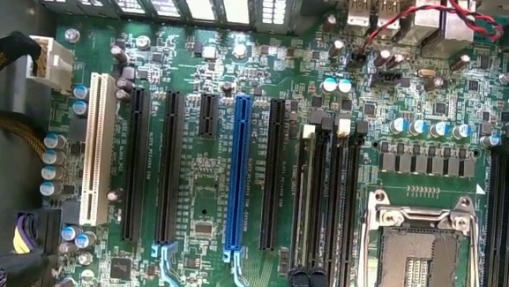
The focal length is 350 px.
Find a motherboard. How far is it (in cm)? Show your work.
Pixel: (258, 156)
Edge pixels: (46, 197), (487, 206)
Span in the image = √((487 - 46)² + (206 - 197)²) = 441 px
True span ≈ 27.5 cm
Depth = focal length × true span / span in the image = 350 × 27.5 / 441 = 21.8 cm
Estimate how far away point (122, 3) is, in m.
0.194
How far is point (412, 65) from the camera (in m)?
0.221
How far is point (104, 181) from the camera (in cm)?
20.1
